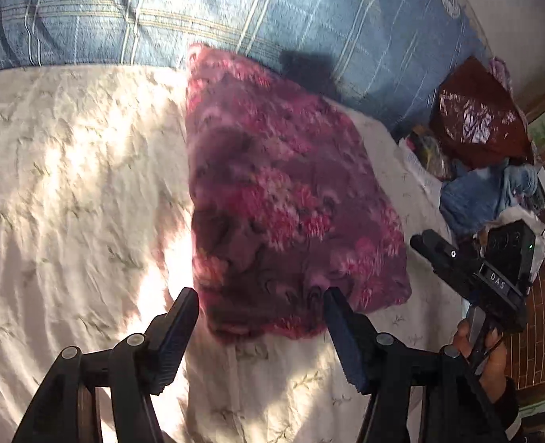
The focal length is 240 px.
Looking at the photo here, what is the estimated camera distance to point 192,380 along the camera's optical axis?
0.146 metres

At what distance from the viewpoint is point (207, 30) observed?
9.26 inches

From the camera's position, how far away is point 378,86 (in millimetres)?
401

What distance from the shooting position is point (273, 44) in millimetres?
284

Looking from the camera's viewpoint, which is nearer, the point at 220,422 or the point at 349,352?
the point at 349,352

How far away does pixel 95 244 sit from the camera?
0.141m

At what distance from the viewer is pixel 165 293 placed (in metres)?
0.158

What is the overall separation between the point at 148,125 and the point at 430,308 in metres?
0.442

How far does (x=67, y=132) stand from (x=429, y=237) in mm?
414

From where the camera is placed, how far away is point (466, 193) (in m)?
0.420

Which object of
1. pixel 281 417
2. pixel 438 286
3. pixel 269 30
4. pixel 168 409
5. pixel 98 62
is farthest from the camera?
pixel 438 286

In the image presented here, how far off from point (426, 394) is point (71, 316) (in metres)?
0.194

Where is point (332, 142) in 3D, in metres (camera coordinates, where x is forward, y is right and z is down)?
(0.269, 0.071, -0.092)

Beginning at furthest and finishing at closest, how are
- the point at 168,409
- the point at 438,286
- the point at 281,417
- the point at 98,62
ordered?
the point at 438,286 > the point at 98,62 > the point at 281,417 > the point at 168,409

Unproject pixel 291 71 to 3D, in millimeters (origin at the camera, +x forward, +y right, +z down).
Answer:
(333, 32, -236)

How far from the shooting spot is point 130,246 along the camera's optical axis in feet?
0.510

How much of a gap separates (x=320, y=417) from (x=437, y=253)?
0.239 meters

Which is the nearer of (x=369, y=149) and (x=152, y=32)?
(x=152, y=32)

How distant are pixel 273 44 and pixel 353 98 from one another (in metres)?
0.198

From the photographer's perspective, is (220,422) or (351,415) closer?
(220,422)

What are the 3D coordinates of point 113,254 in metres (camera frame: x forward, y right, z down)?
(0.147, -0.113, 0.023)

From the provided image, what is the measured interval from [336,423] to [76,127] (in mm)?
386

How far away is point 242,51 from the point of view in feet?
0.917
